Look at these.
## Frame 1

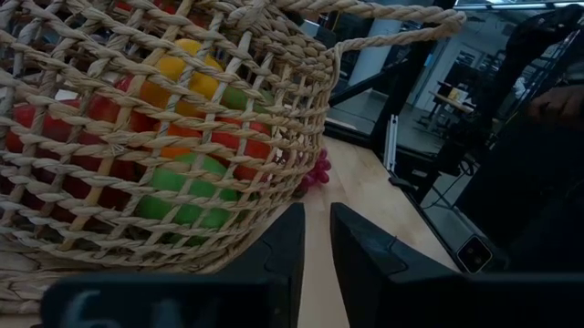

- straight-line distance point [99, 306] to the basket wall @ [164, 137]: 166 mm
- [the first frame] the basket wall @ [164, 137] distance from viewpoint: 185 mm
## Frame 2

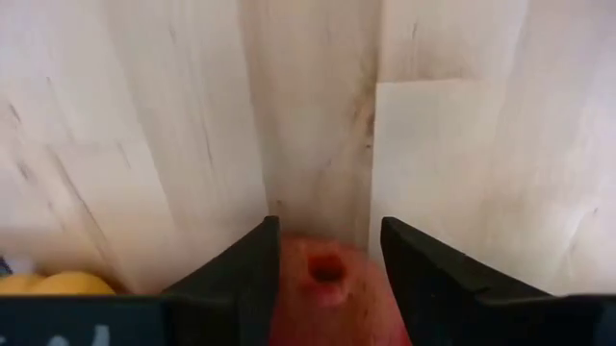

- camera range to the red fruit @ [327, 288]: 140 mm
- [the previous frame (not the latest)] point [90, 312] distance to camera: 34 mm
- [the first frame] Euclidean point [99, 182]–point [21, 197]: 54 mm
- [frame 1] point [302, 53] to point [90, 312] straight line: 244 mm
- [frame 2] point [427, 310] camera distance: 75 mm
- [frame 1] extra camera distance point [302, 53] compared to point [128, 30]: 71 mm
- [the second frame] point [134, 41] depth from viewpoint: 108 mm
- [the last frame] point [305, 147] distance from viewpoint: 125 mm
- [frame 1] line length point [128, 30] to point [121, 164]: 83 mm
